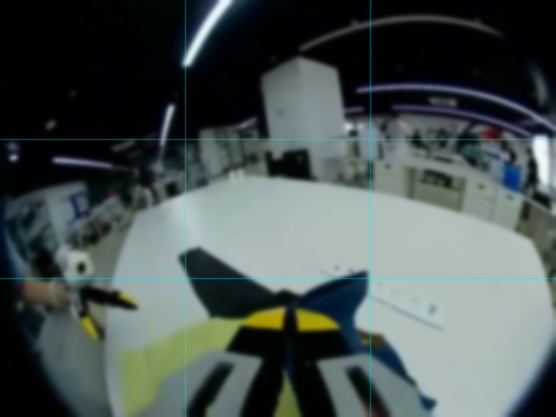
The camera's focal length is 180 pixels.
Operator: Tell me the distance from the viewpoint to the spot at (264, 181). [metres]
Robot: 1.36
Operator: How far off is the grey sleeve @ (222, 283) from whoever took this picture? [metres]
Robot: 0.39
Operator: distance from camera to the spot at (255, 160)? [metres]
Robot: 5.91
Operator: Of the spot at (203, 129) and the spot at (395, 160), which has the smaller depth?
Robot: spot at (395, 160)
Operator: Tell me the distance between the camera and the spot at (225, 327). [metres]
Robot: 0.28
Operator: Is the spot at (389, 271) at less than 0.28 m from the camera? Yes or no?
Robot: No
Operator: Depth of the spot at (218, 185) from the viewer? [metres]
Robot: 1.55
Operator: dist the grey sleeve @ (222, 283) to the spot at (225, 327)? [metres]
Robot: 0.13
